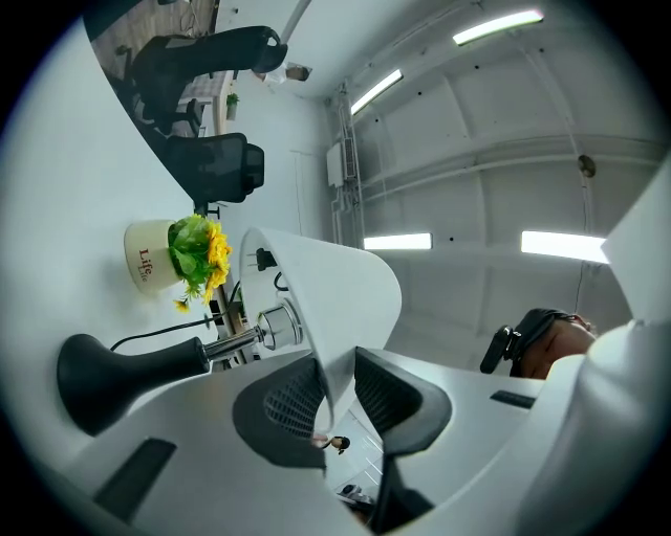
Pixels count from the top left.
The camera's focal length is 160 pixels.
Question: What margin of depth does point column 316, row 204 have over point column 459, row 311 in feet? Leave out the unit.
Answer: 4.0

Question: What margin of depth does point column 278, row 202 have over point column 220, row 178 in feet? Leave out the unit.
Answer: 6.9

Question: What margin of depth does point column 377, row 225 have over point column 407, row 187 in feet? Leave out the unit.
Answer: 3.0

